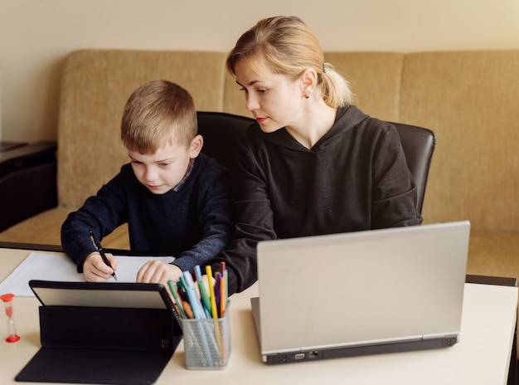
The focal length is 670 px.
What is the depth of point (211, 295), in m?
0.984
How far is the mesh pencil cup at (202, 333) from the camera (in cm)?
99.3
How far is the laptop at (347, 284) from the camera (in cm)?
97.5
